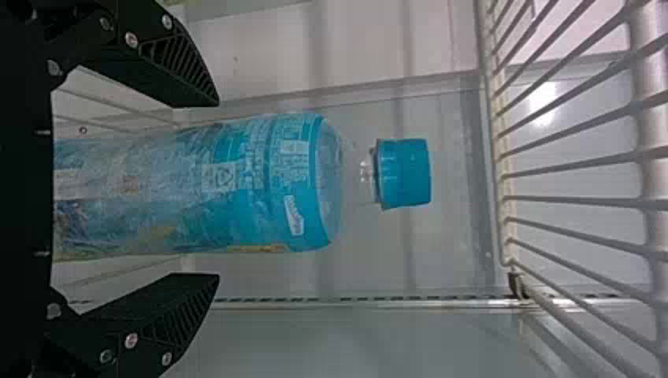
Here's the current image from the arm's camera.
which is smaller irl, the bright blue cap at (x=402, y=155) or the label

the label

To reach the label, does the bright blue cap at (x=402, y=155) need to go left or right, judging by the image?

left

